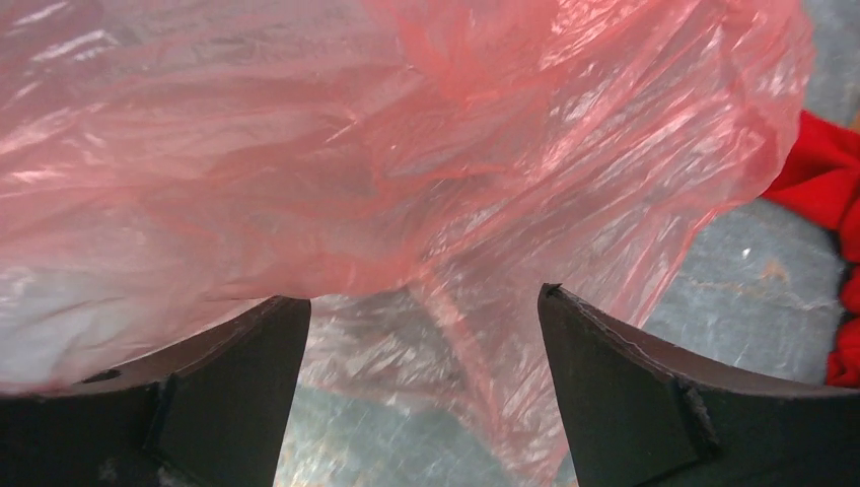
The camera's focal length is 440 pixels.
Viewed in portrait after a clockwise quarter-turn, does the red cloth near [816, 185] lie toward the bottom or top? -> bottom
Turning the camera which way, left or right, would succeed in moving the red cloth near [816, 185] toward the centre of the frame? -> right
